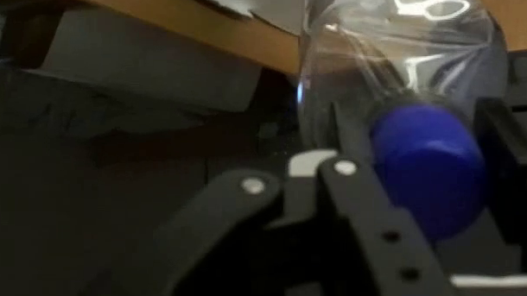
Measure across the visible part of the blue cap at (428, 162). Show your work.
Actual span: about 3.4 cm
Endpoints: (400, 106), (462, 230)
Span in the image = sqrt((462 - 400)^2 + (230 - 106)^2) = 139 px
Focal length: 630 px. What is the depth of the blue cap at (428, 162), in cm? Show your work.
Depth = focal length * actual span / span in the image = 630 * 3.4 / 139 = 15.4 cm
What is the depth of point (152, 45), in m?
2.413
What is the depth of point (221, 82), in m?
2.746
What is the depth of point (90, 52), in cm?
222.4
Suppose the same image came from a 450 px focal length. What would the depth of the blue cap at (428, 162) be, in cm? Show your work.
Depth = focal length * actual span / span in the image = 450 * 3.4 / 139 = 11.0 cm
